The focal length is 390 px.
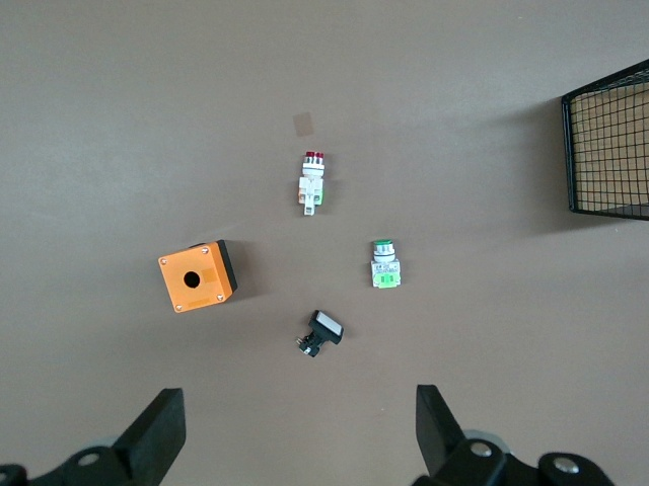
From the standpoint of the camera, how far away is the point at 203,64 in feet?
1.716

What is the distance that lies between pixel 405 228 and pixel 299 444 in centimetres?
37.1

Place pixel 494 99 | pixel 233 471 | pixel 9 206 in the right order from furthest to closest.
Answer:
pixel 233 471 > pixel 9 206 > pixel 494 99

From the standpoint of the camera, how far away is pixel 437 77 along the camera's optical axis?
516mm

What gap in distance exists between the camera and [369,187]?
1.777 ft

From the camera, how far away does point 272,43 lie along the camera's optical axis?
1.692 feet

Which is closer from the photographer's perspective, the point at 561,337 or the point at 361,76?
the point at 361,76

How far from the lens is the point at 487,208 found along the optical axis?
540mm

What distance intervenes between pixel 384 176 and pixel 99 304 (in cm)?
45.8

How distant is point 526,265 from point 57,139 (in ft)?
2.239

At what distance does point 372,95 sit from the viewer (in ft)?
1.713

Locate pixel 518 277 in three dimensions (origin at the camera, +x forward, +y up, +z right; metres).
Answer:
(0.554, -0.043, 0.270)

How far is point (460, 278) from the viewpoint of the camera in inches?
21.92

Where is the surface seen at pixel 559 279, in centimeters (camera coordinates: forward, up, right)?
(55.2, -4.6, 32.7)

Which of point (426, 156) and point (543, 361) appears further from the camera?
point (543, 361)

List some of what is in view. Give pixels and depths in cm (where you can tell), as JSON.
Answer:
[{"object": "small black-and-white switch", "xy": [321, 333], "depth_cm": 54.1}, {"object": "green cap", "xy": [383, 263], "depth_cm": 53.2}, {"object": "black wire basket", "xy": [609, 152]}, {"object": "red button", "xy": [311, 182], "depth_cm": 51.4}]

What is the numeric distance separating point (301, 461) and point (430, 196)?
17.71 inches

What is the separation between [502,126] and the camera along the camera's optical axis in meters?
0.523
